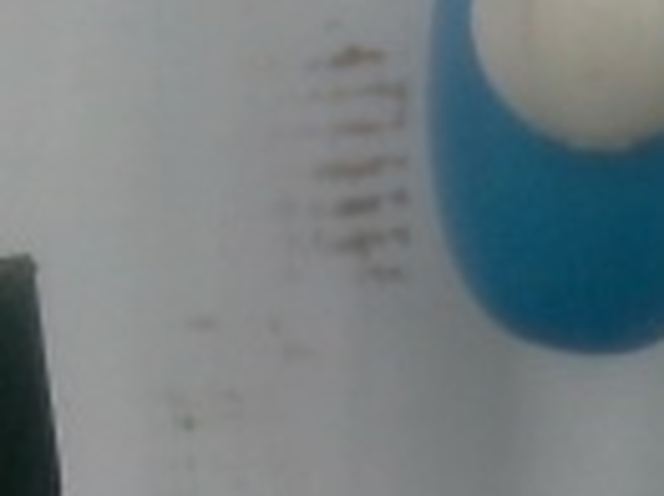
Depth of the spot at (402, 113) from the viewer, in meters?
0.333 m

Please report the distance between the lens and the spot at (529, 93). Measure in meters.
0.138 m

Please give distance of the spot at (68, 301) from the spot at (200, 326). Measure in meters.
0.045 m

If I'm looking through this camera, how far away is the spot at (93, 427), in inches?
14.2 in

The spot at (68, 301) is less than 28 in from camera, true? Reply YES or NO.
YES

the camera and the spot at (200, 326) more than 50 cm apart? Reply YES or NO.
NO

